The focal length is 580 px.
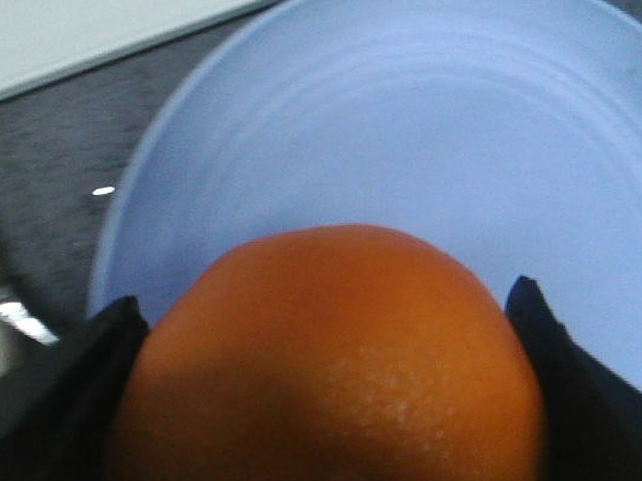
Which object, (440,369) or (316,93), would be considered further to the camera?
(316,93)

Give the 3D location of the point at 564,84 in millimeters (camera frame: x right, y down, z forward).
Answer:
(93, -60, 221)

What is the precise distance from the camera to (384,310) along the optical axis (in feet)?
0.279

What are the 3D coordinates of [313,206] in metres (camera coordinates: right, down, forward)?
(-0.003, -0.012, 0.209)

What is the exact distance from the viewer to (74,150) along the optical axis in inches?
8.24

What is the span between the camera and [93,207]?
20.6cm

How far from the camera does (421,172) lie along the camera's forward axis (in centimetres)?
21.6

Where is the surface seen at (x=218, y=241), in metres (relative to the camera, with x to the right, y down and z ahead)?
(-0.035, 0.000, 0.202)

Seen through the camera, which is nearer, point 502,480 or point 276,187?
point 502,480

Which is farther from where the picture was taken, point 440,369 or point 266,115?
point 266,115

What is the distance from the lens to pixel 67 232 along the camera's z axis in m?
0.203

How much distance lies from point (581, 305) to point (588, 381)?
14.1 cm

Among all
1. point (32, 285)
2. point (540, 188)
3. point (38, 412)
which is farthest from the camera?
point (540, 188)

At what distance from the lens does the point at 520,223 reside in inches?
8.53

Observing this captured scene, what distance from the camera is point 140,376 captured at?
0.091 m

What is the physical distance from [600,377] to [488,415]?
1.7 centimetres

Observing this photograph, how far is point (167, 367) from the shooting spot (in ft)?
0.286

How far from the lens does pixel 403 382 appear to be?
7.9 cm

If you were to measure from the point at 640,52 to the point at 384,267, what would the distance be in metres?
0.173

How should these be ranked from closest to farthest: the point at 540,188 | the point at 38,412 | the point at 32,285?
the point at 38,412 → the point at 32,285 → the point at 540,188

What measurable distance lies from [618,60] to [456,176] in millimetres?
73

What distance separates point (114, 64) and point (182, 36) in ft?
0.088

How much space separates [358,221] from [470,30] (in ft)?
0.276
